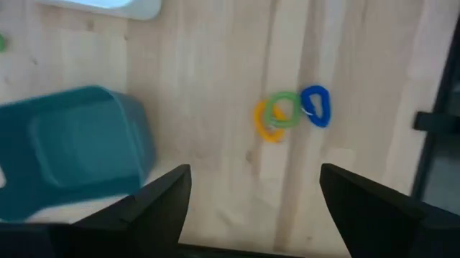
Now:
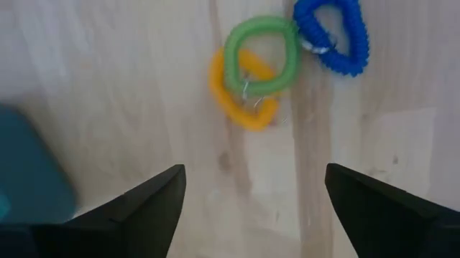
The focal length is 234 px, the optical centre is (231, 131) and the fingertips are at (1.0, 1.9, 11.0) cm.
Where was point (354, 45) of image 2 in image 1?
[324, 114]
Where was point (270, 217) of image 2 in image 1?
[266, 192]
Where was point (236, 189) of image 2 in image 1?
[251, 174]
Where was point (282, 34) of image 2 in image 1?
[293, 102]
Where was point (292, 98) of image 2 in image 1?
[291, 132]
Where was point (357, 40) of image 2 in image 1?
[326, 112]
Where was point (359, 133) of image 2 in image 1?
[319, 155]
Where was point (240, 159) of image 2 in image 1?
[258, 157]
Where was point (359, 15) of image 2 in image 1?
[328, 101]
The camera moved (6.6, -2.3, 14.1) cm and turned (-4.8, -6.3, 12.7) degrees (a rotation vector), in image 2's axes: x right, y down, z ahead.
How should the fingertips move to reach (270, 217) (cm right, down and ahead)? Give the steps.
In image 1: (266, 192)
Lens distortion: small
Corrected for the turn = (266, 192) rotated by (4.8, 6.3, -12.7) degrees = (302, 161)
Disparity in y = 161 − 217 = -56 px
Pixels from centre = 161 − 131 = 30 px
Depth = (focal length × move down − pixels from centre × move ahead) / disparity = (234 × (-2.3) − 30 × 14.1) / (-56) = (-538.2 − 423) / (-56) = -961.2 / (-56) = 17.2 cm
Right of the camera = (x − centre x) × depth / focal length = (270 − 231) × 17.2 / 234 = 2.9 cm
Down from the camera = (y − centre y) × depth / focal length = (217 − 131) × 17.2 / 234 = 6.3 cm
From the fingertips = (right, down, depth) − fingertips = (2.9, 6.3, 17.2) − (1.0, 1.9, 11.0) = (1.9, 4.4, 6.2) cm
Is that point where the fingertips would close? no
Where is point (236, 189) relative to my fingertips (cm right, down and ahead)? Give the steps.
In image 1: (251, 174)
Lens distortion: small
Corrected for the turn = (251, 174) rotated by (4.8, 6.3, -12.7) degrees = (284, 146)
Disparity in x = 284 − 236 = 48 px
Pixels from centre = 284 − 231 = 53 px
Depth = (focal length × move right − pixels from centre × move ahead) / disparity = (234 × 6.6 − 53 × 14.1) / 48 = (1544.4 − 747.3) / 48 = 797.1 / 48 = 16.6 cm
Right of the camera = (x − centre x) × depth / focal length = (236 − 231) × 16.6 / 234 = 0.4 cm
Down from the camera = (y − centre y) × depth / focal length = (189 − 131) × 16.6 / 234 = 4.1 cm
From the fingertips = (right, down, depth) − fingertips = (0.4, 4.1, 16.6) − (1.0, 1.9, 11.0) = (-0.6, 2.2, 5.6) cm
Is that point where the fingertips would close? no
